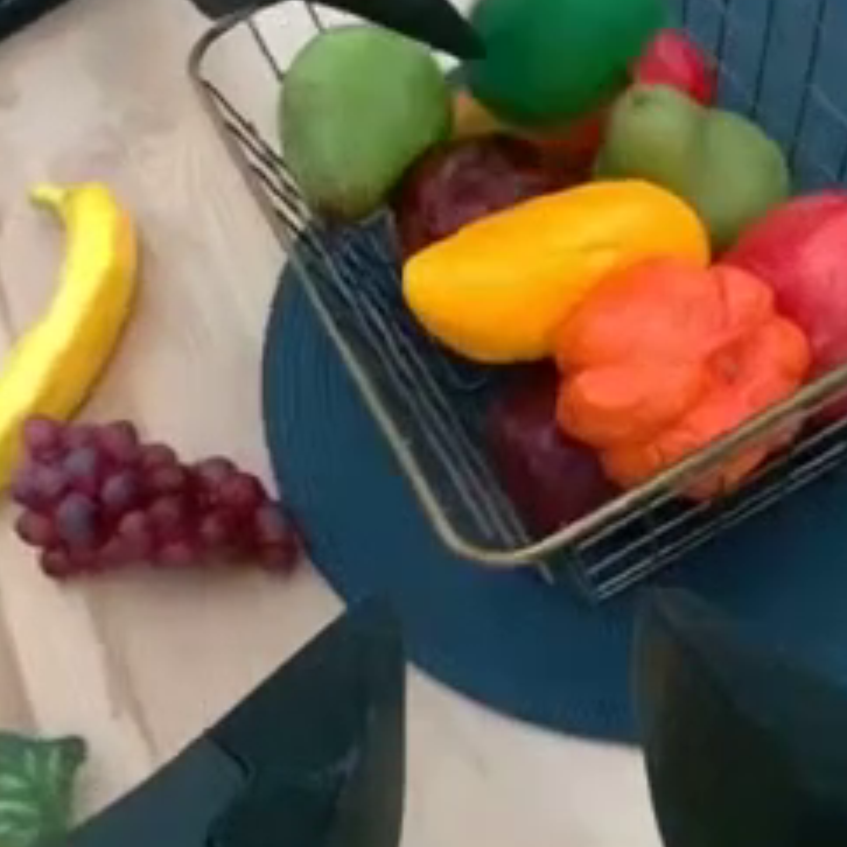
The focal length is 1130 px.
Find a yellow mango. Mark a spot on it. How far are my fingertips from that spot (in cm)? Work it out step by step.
Where the fingertips would meet: pixel (516, 633), depth ≈ 10.9 cm
Yellow mango: pixel (551, 264), depth ≈ 38.5 cm
Ahead = object depth - fingertip depth = 38.5 - 10.9 = 27.6 cm
Right of the fingertips ≈ 3.9 cm
Down from the fingertips ≈ -7.8 cm
Distance = sqrt(ahead^2 + right^2 + down^2) = sqrt(27.6^2 + 3.9^2 + (-7.8)^2) = 28.9 cm
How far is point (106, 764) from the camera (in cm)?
46.8
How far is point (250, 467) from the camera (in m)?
0.514
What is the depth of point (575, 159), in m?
0.472
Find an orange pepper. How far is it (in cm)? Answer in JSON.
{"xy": [684, 369], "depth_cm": 34.2}
